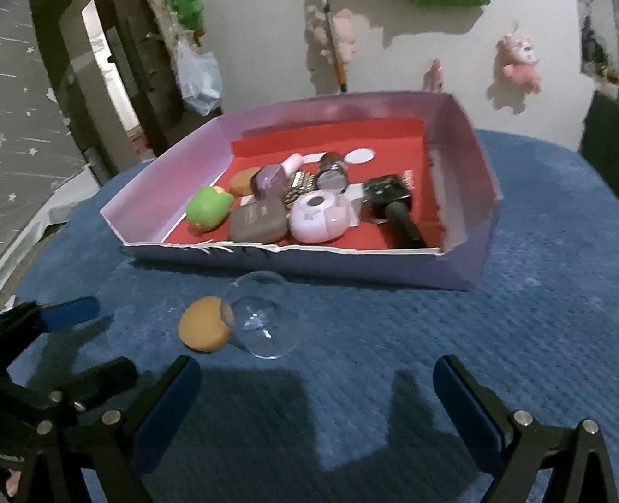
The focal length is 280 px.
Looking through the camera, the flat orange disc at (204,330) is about 15.8 centimetres away.
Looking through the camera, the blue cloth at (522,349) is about 11.6 centimetres away.
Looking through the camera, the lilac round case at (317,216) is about 19.9 centimetres away.
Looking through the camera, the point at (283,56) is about 106.3 centimetres away.
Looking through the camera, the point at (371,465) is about 9.8 centimetres away.
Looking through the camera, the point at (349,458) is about 10.3 centimetres away.
